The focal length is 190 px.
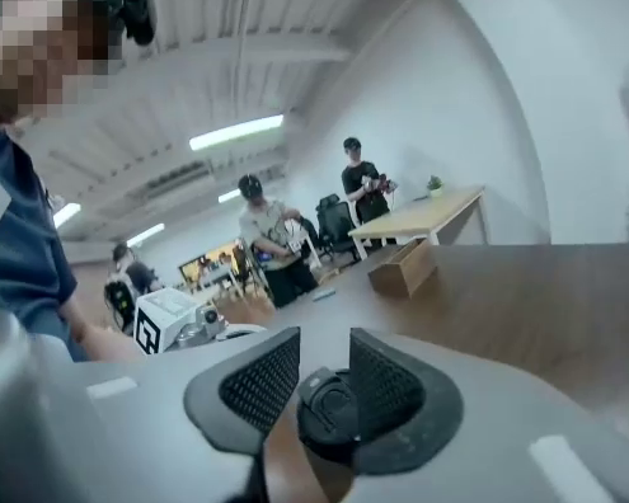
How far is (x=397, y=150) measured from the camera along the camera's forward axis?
6.066 feet

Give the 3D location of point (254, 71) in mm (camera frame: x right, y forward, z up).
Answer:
(-725, 1604, 2014)

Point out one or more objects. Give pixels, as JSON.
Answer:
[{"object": "lid", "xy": [328, 405]}]

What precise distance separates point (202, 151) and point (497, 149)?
3740 mm

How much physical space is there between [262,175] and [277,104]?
2.22 metres

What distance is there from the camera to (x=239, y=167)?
3.84 metres

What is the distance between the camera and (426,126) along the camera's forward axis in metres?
1.42

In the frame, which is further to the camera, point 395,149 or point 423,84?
point 395,149

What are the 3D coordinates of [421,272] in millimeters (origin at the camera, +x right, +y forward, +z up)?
(347, 571, -73)

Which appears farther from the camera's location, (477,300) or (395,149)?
(395,149)

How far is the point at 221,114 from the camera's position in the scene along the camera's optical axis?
214.9 cm

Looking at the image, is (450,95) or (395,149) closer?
(450,95)

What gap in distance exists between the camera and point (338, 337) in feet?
1.76

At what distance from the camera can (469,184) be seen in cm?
137.0

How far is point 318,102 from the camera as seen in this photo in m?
2.42

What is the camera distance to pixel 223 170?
3.74m

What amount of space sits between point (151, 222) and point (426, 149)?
5.65 m

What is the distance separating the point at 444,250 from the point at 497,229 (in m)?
1.32
